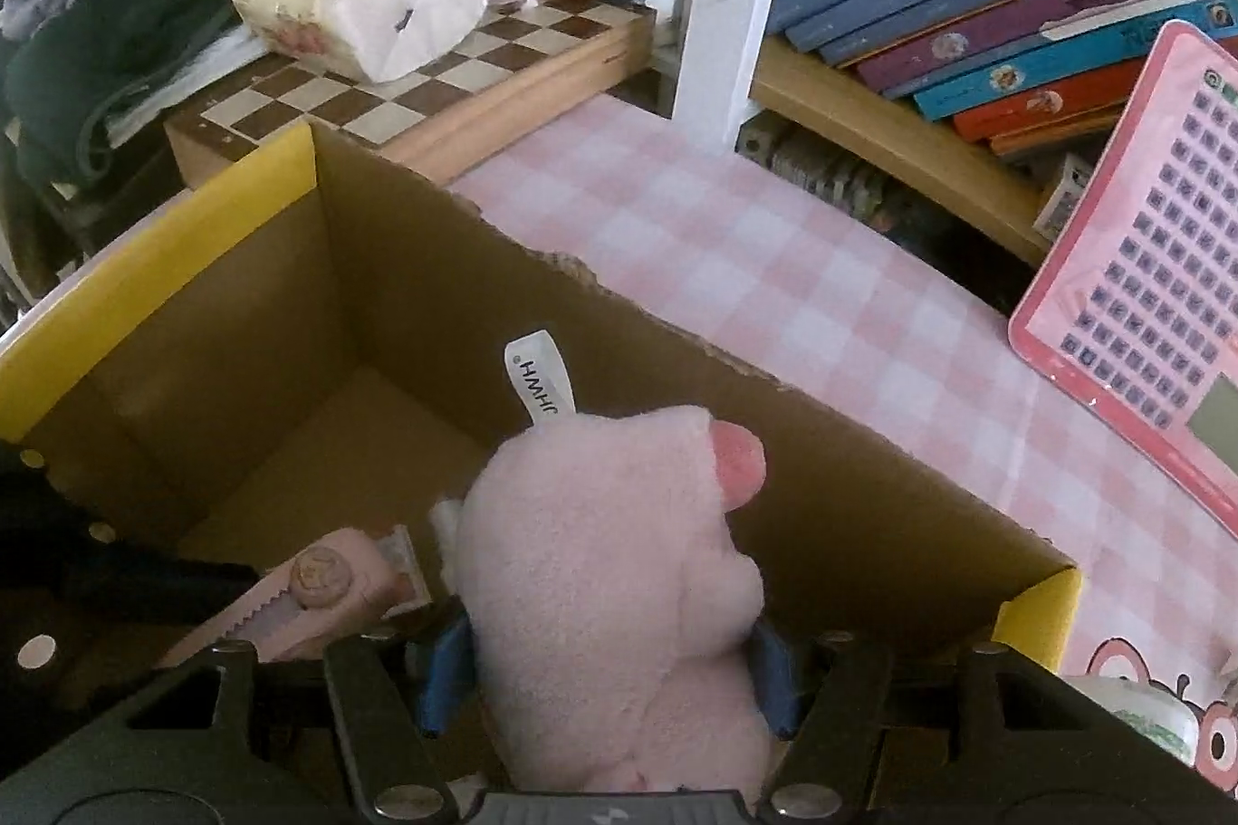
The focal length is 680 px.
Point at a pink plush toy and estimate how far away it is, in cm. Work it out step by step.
Location: (619, 567)
Edges: (471, 632), (765, 592)
Size in pixels = sqrt((765 - 471)^2 + (632 - 592)^2) = 297 px
Real size: about 5.3 cm
Distance = focal length * real size / size in pixels = 680 * 5.3 / 297 = 12.1 cm
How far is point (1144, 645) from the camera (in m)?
0.233
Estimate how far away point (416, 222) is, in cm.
17.3
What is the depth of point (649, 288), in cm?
30.9
